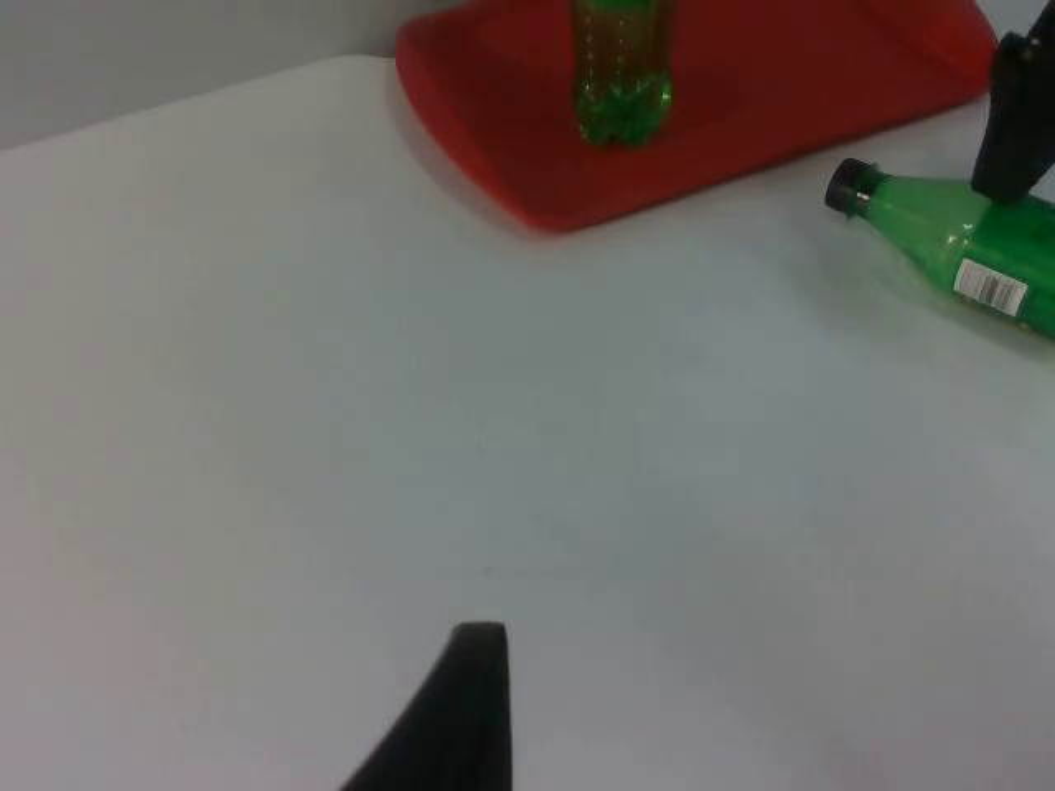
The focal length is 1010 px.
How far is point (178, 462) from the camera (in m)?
0.507
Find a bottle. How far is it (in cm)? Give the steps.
Position in the image: (623, 86)
Edge pixels: (576, 72), (670, 72)
Span in the image = 670 - 576 = 94 px
Actual span ~ 5.8 cm
Distance from the camera = focal length * actual span / span in the image = 1010 * 5.8 / 94 = 62.3 cm
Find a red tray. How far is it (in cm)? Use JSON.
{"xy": [782, 81], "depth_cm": 68.7}
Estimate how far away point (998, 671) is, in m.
0.418
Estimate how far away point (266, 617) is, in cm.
44.9
